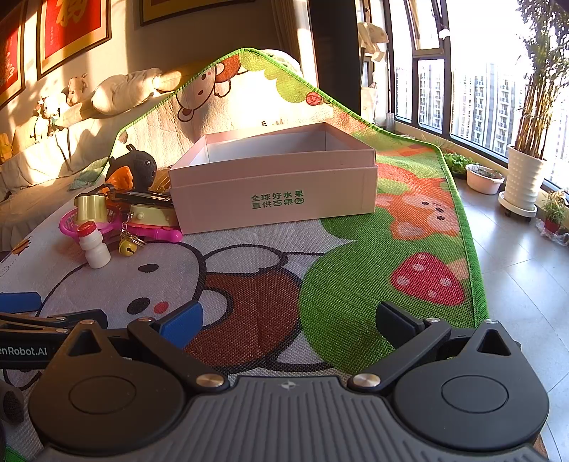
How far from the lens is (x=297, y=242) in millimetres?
233

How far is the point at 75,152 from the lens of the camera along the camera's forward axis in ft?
3.680

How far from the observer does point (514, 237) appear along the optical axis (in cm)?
112.5

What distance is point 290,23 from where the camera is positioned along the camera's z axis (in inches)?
31.43

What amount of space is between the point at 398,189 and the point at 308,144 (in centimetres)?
16.6

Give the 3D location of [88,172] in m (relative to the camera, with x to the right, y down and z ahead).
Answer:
(-0.768, -0.256, 0.780)

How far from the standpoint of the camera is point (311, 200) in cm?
25.0

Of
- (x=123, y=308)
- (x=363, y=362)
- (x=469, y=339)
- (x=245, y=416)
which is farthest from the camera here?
(x=123, y=308)

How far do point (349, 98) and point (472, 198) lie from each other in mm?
1152

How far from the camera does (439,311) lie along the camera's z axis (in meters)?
0.151

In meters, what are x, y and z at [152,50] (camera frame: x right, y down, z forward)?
(-0.796, -1.108, 1.104)

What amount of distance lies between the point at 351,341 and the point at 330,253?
8.8 centimetres

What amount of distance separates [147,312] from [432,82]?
3.406 m

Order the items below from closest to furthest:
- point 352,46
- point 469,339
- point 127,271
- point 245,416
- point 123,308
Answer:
point 245,416 → point 469,339 → point 123,308 → point 127,271 → point 352,46

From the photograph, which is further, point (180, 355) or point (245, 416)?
point (180, 355)

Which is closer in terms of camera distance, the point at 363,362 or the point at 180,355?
the point at 180,355

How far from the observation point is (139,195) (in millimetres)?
255

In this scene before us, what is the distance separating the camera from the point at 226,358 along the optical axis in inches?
5.39

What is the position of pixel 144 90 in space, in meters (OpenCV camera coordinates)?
(-0.699, -0.723, 0.999)

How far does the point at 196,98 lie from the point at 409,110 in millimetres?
3289

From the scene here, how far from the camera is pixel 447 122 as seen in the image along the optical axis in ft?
7.590

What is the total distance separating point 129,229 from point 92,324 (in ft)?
0.620

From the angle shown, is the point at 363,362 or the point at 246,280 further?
the point at 246,280
